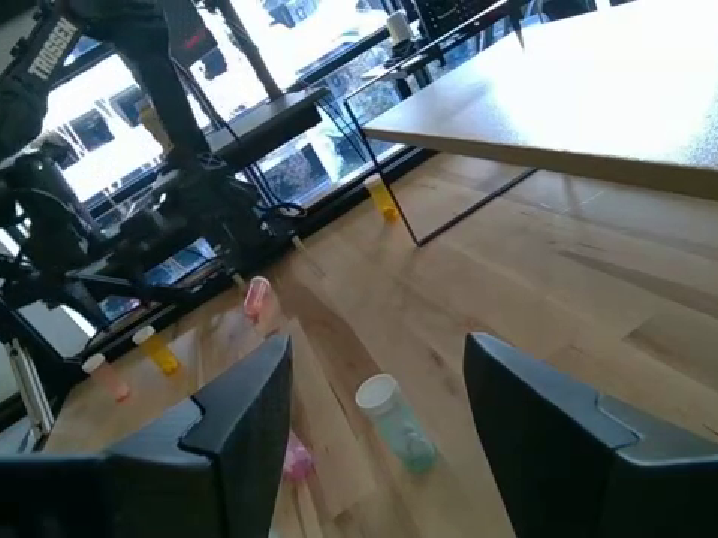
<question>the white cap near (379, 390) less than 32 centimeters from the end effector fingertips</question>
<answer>Yes.</answer>
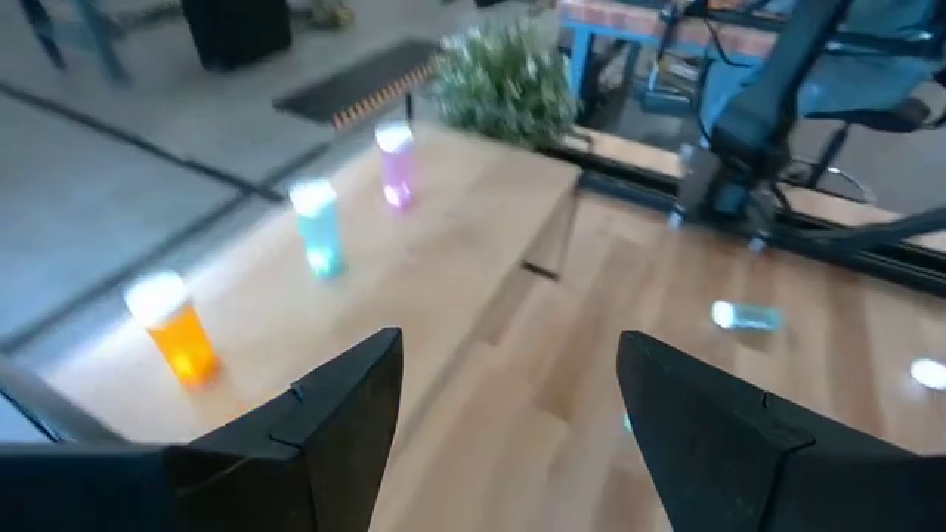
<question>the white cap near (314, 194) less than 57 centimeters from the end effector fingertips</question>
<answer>Yes.</answer>
